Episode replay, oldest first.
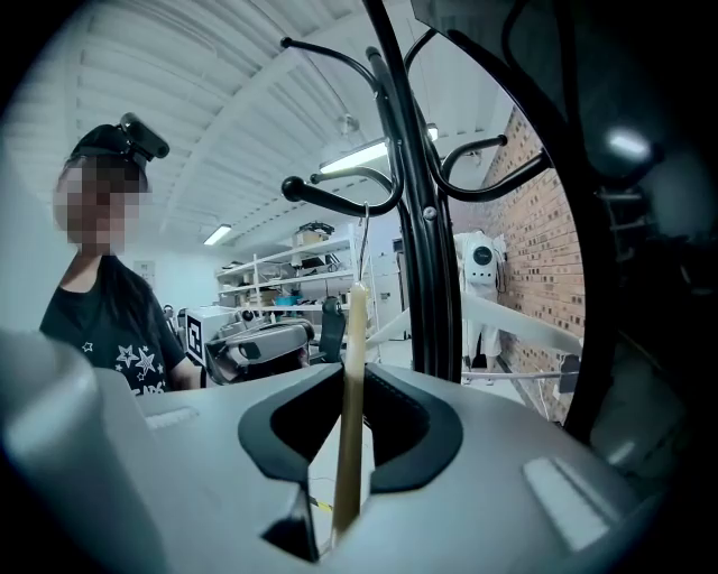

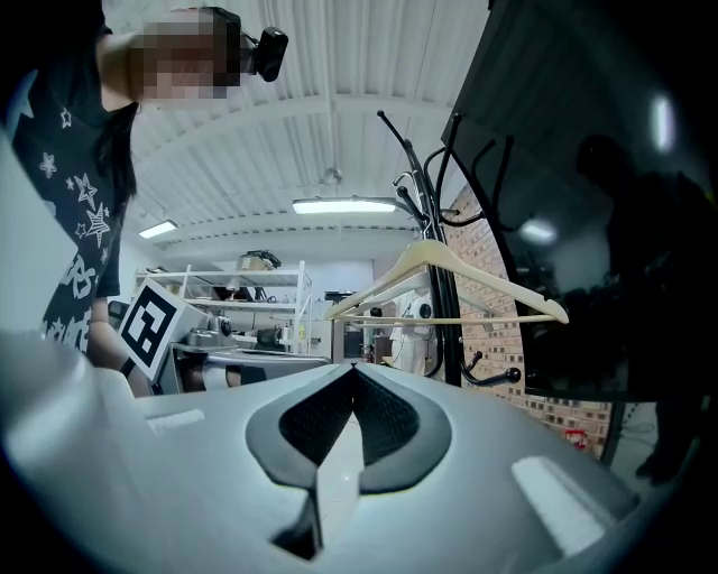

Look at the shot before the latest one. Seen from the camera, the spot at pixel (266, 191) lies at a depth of 215 cm.
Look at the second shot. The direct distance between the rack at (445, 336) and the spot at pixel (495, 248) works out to 124 cm.
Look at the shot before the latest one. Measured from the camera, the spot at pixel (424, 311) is 15 cm away.
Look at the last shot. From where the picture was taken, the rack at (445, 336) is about 28 cm away.
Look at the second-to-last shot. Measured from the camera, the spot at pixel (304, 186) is 12 cm away.
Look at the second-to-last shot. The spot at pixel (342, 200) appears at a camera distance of 14 cm.
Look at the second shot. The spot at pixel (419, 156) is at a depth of 145 cm.
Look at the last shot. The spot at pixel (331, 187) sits 188 cm from the camera.
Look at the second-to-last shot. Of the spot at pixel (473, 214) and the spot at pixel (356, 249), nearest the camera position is the spot at pixel (356, 249).
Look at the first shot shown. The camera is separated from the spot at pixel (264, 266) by 277 cm.
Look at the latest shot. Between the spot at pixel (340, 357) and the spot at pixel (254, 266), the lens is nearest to the spot at pixel (254, 266).
